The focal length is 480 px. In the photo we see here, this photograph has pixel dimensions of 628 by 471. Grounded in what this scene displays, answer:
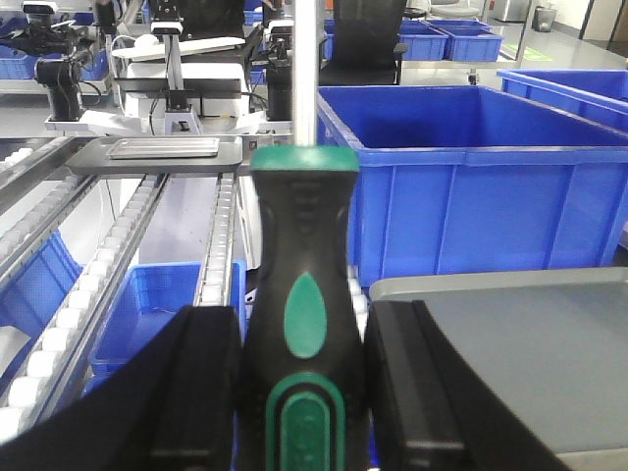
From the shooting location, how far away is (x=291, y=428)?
0.093 m

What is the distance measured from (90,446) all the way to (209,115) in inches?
63.43

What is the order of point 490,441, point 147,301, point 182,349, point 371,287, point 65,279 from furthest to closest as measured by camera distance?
point 147,301
point 65,279
point 371,287
point 182,349
point 490,441

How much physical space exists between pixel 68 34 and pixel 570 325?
130.2cm

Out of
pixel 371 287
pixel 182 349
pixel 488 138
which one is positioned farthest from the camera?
pixel 488 138

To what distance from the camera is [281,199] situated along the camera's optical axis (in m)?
0.103

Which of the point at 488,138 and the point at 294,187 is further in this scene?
the point at 488,138

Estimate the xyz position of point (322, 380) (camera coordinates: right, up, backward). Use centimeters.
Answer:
(0.4, -3.1, -9.4)

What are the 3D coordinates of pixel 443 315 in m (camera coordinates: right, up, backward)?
(0.149, -0.105, -0.518)

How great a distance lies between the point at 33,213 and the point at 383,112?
63.8cm

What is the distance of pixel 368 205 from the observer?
531 millimetres

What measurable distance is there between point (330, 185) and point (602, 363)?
1.516 feet

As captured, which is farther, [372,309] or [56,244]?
[56,244]

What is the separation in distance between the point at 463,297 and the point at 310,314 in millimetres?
491

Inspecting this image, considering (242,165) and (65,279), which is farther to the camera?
(65,279)

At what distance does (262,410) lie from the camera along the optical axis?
0.095 meters

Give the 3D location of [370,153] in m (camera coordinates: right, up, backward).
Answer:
(0.069, 0.065, -0.496)

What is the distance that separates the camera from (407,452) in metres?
0.069

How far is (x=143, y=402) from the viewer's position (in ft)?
0.241

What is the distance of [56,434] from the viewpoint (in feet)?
0.215

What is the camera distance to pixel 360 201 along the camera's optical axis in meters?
0.541

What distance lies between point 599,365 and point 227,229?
19.63 inches

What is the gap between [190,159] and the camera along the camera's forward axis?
3.299 feet
